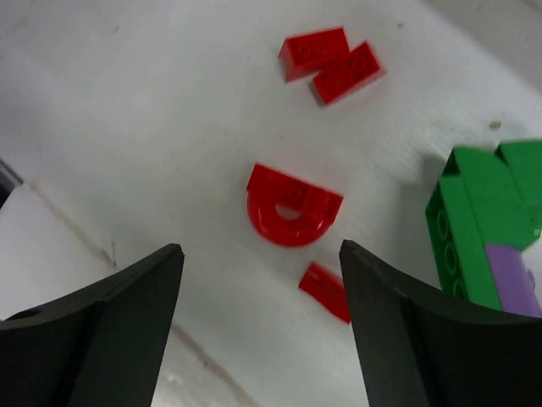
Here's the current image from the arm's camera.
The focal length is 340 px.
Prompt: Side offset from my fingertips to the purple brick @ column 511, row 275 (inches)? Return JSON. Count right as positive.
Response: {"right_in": 4}

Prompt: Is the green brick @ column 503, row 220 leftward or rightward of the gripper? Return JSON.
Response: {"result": "right"}

